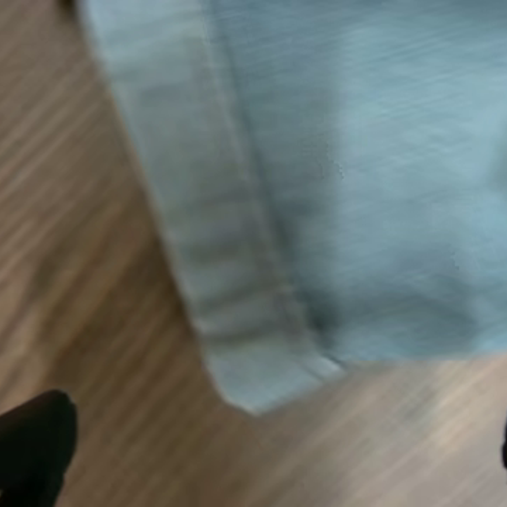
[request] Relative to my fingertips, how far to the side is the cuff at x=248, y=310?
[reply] 1.6 cm to the left
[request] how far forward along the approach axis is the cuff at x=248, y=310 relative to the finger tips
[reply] 7.5 cm
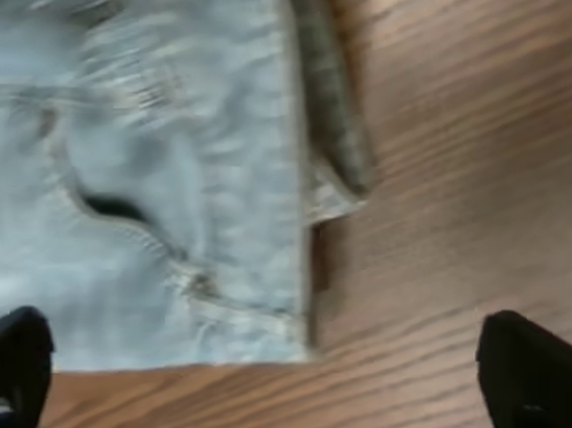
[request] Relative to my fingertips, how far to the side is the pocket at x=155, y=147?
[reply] 5.2 cm to the left
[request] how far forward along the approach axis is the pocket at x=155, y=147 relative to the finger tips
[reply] 15.4 cm
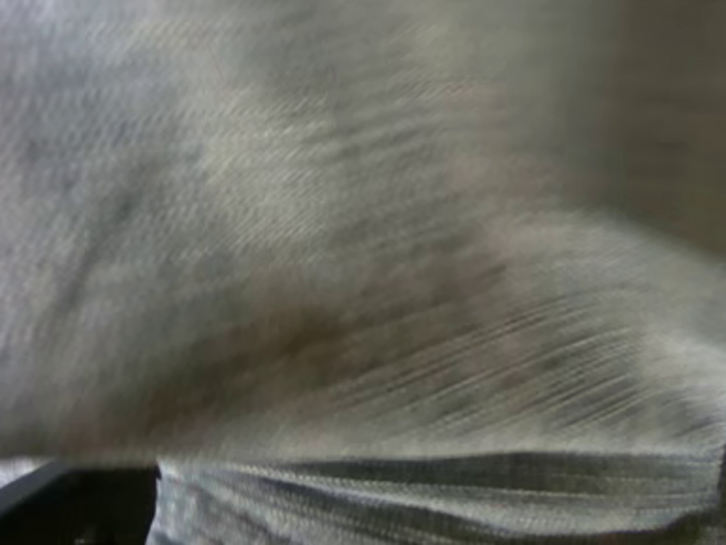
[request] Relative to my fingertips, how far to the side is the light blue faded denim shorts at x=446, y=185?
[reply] 0.1 cm to the right
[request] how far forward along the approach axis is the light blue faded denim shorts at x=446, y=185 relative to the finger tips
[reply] 2.2 cm
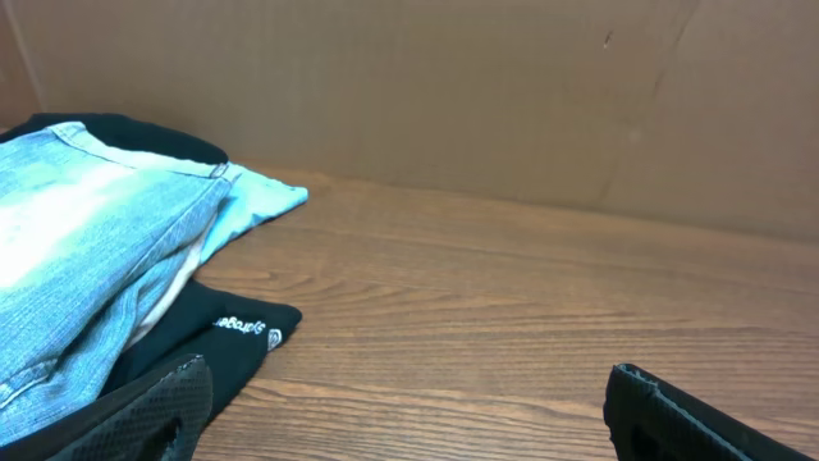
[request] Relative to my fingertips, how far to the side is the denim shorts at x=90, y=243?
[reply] 22.5 cm to the left
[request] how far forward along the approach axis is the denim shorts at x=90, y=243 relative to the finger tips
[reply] 18.4 cm
